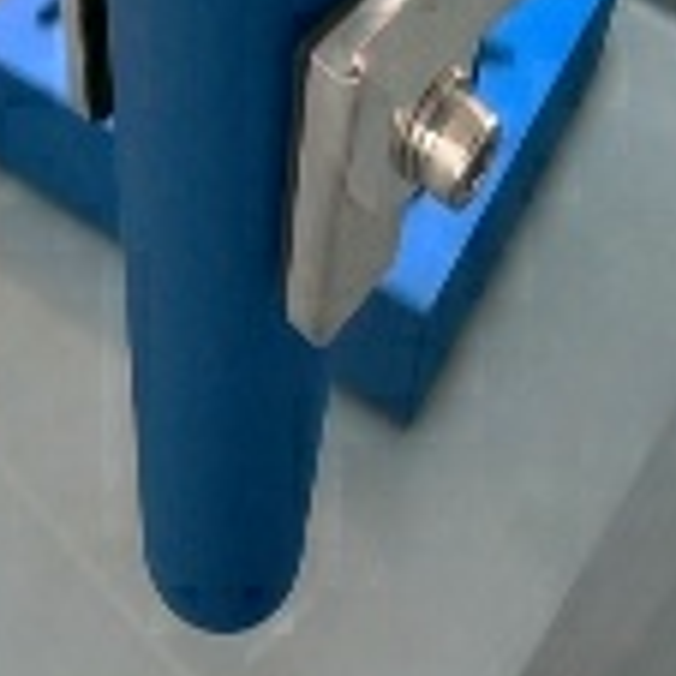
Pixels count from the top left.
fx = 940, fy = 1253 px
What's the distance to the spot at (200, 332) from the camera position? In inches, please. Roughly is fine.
Close to 6 in.

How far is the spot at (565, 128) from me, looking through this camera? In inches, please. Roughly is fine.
It's 19 in away.

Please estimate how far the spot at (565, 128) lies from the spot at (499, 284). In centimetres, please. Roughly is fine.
That's roughly 9 cm.

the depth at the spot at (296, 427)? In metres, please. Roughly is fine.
The spot at (296, 427) sits about 0.17 m away.

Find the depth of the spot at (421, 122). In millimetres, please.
The depth is 114 mm.

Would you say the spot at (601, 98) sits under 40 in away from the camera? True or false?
true

